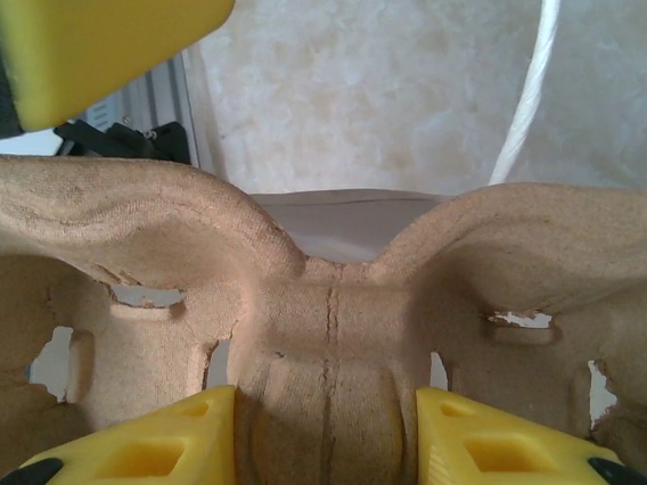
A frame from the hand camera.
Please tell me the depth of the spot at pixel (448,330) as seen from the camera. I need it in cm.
11.3 centimetres
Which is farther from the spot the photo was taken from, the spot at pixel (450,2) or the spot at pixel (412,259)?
the spot at pixel (450,2)
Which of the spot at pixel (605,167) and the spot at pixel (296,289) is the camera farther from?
the spot at pixel (605,167)
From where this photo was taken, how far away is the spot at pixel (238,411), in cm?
8.6 centimetres
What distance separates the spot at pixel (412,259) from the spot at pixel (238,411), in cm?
4.5 centimetres
